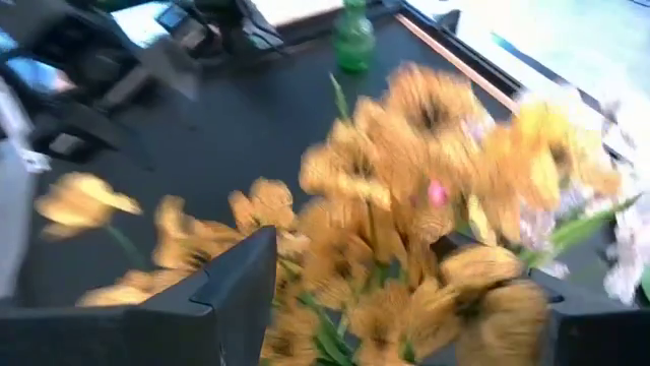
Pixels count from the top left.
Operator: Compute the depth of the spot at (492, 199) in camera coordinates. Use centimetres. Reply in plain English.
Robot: Somewhere near 11.6 cm.
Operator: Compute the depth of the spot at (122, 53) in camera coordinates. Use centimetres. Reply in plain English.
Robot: Somewhere near 27.5 cm.
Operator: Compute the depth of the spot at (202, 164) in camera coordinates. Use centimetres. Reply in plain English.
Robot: Somewhere near 50.1 cm.
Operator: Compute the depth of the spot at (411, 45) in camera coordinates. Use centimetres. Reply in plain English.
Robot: Somewhere near 65.7 cm.
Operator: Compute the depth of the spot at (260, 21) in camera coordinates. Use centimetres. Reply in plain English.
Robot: Somewhere near 67.7 cm.
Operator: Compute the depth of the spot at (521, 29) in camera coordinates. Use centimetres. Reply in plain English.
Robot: Somewhere near 238.4 cm.
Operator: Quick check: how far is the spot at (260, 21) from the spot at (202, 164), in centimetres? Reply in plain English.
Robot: That's roughly 35.4 cm.
